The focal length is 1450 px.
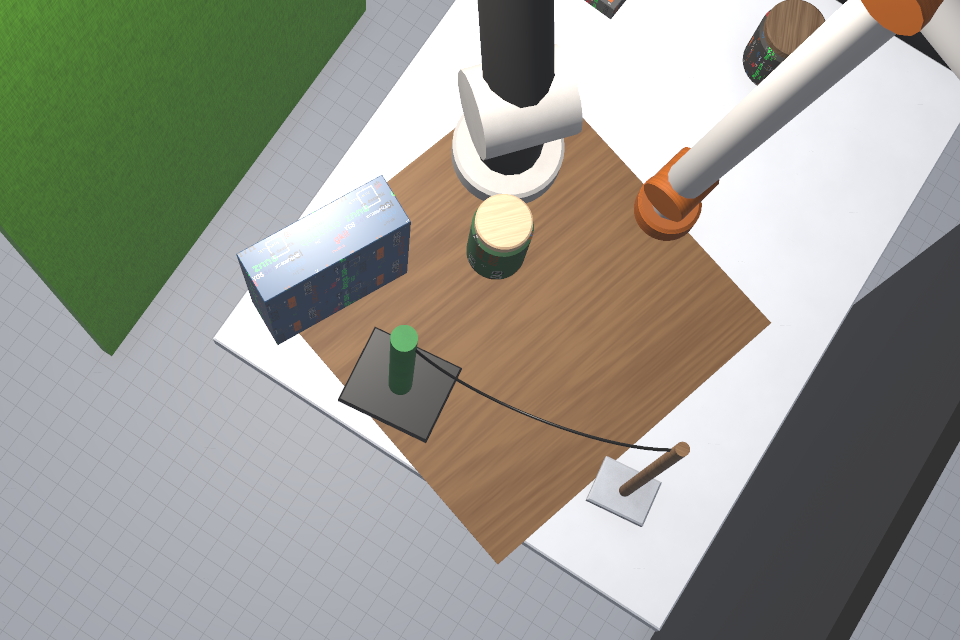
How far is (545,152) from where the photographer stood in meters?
1.633

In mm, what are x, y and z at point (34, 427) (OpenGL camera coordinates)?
(-746, -180, -2419)

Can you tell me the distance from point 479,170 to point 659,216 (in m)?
0.209

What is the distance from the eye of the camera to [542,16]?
1.376 metres

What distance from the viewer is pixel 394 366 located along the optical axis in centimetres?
144.1

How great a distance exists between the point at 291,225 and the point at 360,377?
22.3 centimetres

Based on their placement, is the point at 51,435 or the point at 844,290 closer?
the point at 844,290

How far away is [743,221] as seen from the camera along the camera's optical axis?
1.668 metres

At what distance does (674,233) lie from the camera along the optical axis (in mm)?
1624

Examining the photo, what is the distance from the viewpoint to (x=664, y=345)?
5.333 ft

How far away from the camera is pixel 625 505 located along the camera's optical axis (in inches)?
61.61

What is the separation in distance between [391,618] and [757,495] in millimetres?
632

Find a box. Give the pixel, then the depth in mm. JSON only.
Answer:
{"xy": [327, 259], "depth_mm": 1422}

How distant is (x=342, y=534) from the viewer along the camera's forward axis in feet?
7.915

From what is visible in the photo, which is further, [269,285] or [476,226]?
[476,226]

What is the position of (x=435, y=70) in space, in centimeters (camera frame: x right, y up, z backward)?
(-5.2, 29.1, -168.6)

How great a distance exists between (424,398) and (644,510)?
0.878 feet

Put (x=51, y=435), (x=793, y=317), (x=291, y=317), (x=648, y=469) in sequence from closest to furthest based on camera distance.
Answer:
(x=648, y=469) < (x=291, y=317) < (x=793, y=317) < (x=51, y=435)
